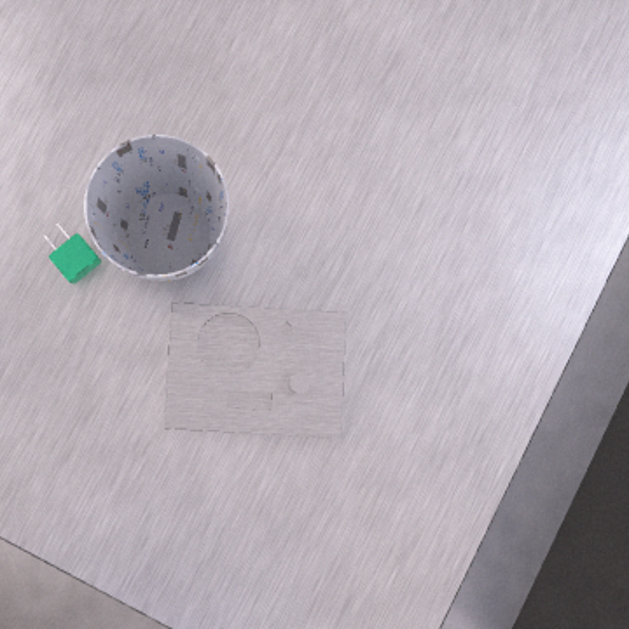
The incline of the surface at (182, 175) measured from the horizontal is 81 deg.
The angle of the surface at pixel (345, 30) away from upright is 90 deg.
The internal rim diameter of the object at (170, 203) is 0.088 m.
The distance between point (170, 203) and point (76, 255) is 0.080 m.
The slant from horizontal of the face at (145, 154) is 85 deg.
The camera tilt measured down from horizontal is 82 deg.
